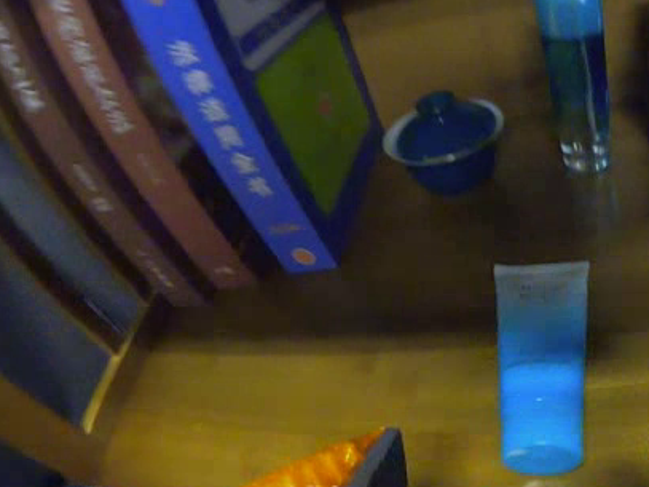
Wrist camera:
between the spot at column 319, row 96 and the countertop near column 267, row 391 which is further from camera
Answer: the spot at column 319, row 96
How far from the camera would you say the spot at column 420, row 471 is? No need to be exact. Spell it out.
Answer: twenty-one centimetres
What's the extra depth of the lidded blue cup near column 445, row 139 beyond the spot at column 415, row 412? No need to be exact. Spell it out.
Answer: twelve centimetres
